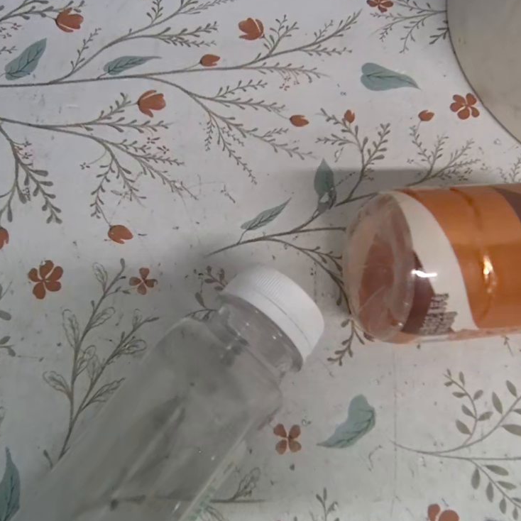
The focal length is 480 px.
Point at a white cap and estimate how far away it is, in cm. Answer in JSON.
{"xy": [264, 287], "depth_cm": 16.9}
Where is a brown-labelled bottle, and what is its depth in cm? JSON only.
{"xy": [468, 260], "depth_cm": 16.4}
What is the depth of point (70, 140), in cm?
24.9
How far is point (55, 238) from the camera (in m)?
0.23
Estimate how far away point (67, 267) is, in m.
0.23
